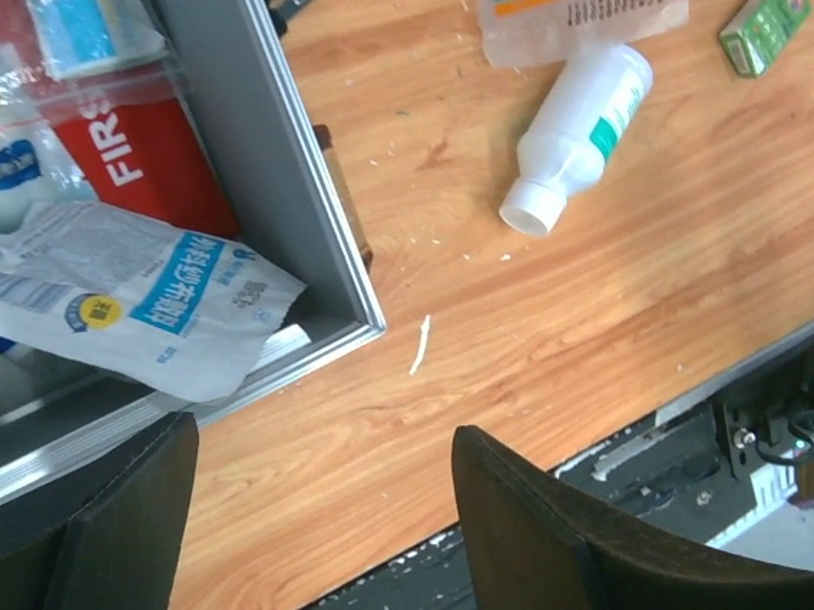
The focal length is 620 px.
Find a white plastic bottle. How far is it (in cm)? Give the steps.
Position in the image: (605, 79)
Edge pixels: (520, 229), (623, 46)
Size in pixels = sqrt((623 - 520)**2 + (229 - 46)**2) = 210 px
Physical size ~ 10.4 cm
Distance = focal length * physical size / size in pixels = 620 * 10.4 / 210 = 30.7 cm
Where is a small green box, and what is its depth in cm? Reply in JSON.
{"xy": [744, 43], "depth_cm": 37.4}
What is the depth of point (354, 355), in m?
0.327
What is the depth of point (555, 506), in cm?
9.0
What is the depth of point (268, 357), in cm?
19.2
